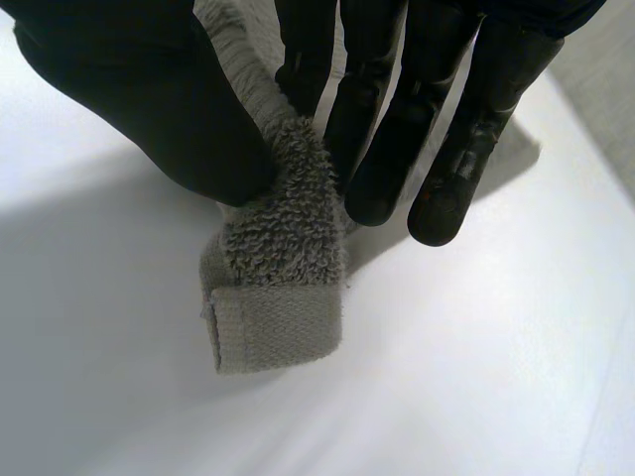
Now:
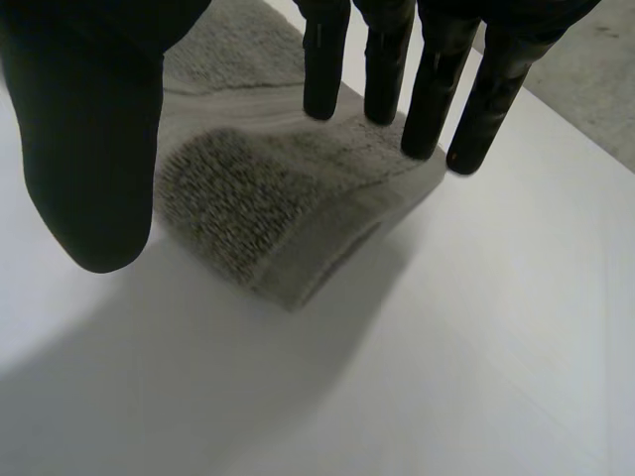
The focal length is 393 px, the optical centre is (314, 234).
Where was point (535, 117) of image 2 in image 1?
[593, 183]
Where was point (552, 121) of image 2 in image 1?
[609, 191]
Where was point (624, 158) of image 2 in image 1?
out of view
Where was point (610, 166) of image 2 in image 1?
out of view
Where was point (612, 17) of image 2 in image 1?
out of view
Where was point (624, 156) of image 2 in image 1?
out of view
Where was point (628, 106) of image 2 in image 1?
out of view
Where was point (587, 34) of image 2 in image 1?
out of view
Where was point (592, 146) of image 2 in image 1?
out of view
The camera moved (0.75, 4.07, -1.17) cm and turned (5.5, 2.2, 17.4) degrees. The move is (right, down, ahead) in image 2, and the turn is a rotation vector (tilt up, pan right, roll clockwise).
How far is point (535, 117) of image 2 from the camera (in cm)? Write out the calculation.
Match in image 1: (593, 183)
Lens distortion: small
With the camera's turn undone = (593, 183) rotated by (-5.5, -2.2, -17.4) degrees = (546, 146)
Disparity in y = 146 - 117 = 29 px
Pixels from centre = 146 - 234 = -88 px
Depth = (focal length × move down - pixels from centre × move ahead) / disparity = (393 × 4.07 - (-88) × (-1.17)) / 29 = (1599.51 - 102.96) / 29 = 1496.55 / 29 = 51.6 cm
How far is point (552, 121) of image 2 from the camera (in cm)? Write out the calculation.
Match in image 1: (609, 191)
Lens distortion: small
With the camera's turn undone = (609, 191) rotated by (-5.5, -2.2, -17.4) degrees = (562, 149)
Disparity in y = 149 - 121 = 28 px
Pixels from centre = 149 - 234 = -85 px
Depth = (focal length × move down - pixels from centre × move ahead) / disparity = (393 × 4.07 - (-85) × (-1.17)) / 28 = (1599.51 - 99.45) / 28 = 1500.06 / 28 = 53.6 cm
